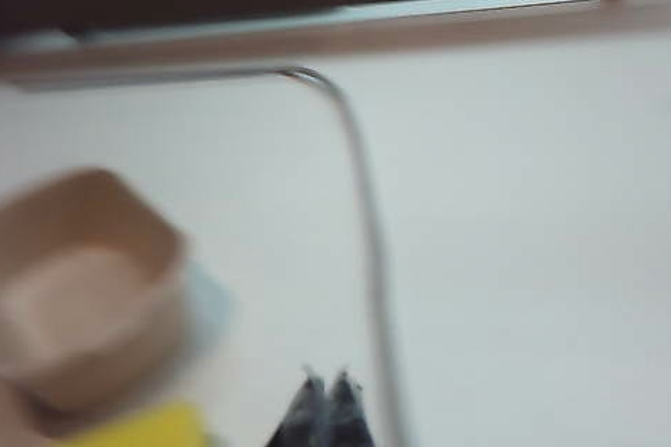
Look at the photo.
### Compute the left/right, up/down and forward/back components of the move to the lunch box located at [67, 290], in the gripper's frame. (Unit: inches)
Left 7.8 in, down 8.5 in and forward 9.2 in.

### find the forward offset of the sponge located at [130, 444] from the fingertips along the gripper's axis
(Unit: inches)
Approximately 3.7 in.

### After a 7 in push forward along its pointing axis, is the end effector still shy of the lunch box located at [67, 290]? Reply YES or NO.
YES.

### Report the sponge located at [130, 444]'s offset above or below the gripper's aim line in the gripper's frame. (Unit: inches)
Down 6.3 in.

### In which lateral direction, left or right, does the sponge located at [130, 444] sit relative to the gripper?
Left.

